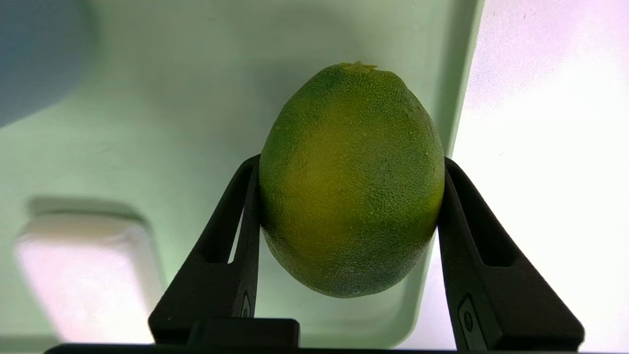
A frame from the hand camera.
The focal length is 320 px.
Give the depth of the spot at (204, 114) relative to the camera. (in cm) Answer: roughly 15.3 cm
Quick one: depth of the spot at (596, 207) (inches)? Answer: roughly 7.1 in
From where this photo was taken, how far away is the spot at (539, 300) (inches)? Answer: roughly 2.8 in
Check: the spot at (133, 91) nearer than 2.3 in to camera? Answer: no
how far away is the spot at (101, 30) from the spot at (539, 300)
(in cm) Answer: roughly 18.1 cm
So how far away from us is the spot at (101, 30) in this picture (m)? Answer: roughly 0.135 m
